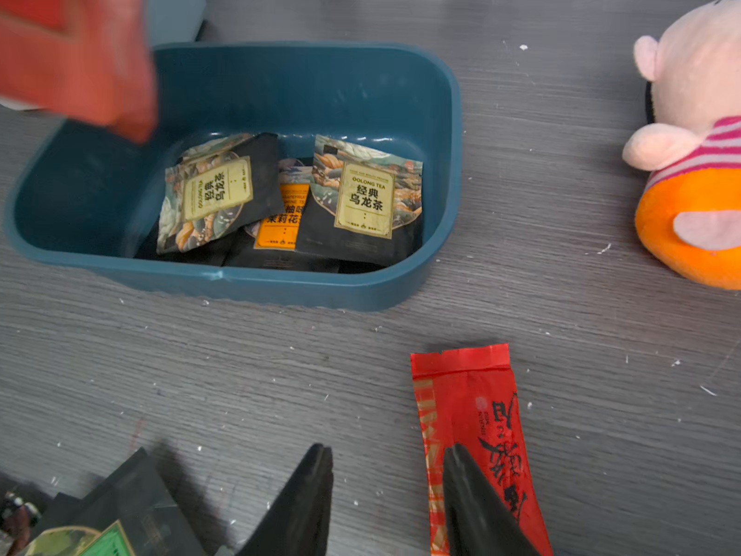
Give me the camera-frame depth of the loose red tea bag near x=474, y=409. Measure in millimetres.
Roughly 156mm from the viewpoint.
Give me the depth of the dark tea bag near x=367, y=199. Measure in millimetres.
Roughly 201mm from the viewpoint.
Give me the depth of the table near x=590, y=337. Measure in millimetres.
Roughly 180mm from the viewpoint.
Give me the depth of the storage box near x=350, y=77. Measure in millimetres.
Roughly 217mm from the viewpoint.
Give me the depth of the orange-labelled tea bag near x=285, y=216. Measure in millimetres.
Roughly 198mm from the viewpoint.
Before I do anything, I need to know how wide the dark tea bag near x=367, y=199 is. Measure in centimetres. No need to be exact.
roughly 7cm
